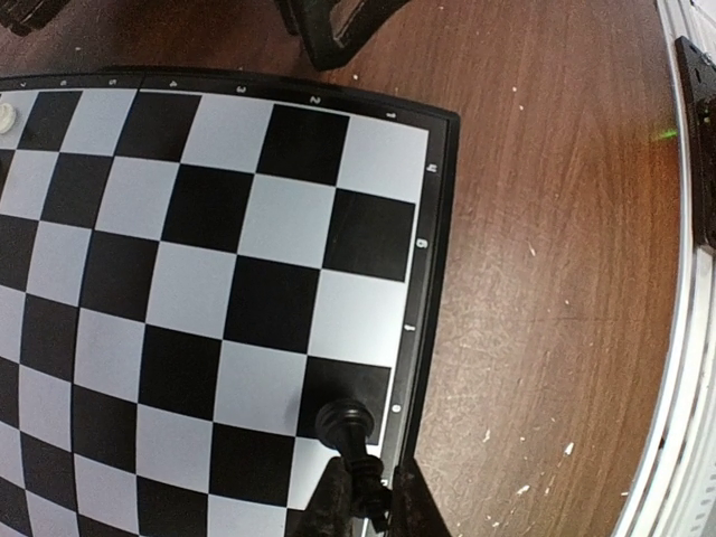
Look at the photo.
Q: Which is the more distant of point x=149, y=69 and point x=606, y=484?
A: point x=606, y=484
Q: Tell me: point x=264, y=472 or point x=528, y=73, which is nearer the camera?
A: point x=264, y=472
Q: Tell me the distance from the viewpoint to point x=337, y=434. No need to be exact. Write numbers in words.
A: four inches
